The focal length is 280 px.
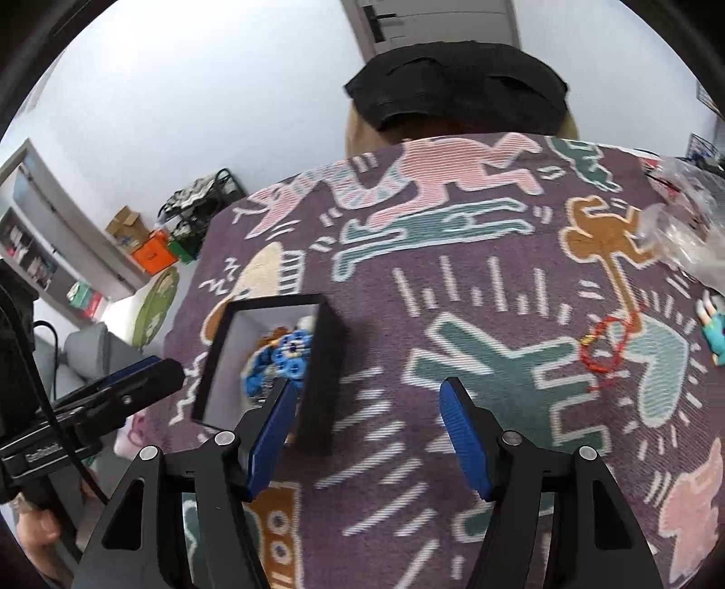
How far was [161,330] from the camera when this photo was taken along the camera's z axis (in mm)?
1549

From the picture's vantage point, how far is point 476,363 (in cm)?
20.0

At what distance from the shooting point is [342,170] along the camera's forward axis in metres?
0.372

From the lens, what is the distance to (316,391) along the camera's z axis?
18.2 cm

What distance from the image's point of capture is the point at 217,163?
1.420 meters

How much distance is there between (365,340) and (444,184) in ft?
0.760

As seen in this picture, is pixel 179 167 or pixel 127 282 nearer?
pixel 179 167

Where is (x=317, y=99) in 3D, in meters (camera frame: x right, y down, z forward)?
(-0.266, -1.152, 1.177)

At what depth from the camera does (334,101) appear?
1195 millimetres

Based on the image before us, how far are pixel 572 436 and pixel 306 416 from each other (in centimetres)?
18.9

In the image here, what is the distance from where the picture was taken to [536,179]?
0.942ft

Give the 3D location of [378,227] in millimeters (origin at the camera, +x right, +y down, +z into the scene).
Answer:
(13, -96, 311)

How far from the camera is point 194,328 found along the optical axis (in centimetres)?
31.4

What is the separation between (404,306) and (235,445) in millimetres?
196

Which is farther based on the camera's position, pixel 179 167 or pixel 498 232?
pixel 179 167

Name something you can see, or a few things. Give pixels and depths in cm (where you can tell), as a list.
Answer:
- box (326, 358): 20.2 cm
- red string bracelet (607, 344)

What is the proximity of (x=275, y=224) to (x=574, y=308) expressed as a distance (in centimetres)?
38.7
